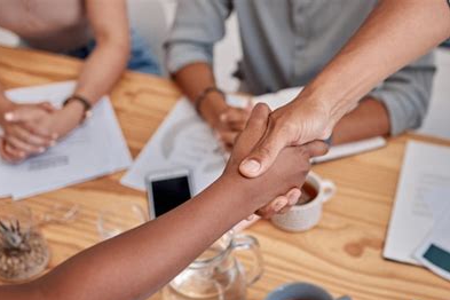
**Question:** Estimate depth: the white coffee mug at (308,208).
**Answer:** 127.2cm.

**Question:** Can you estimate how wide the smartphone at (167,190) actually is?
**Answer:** 6.2cm.

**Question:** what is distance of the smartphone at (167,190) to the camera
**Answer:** 125.4cm.

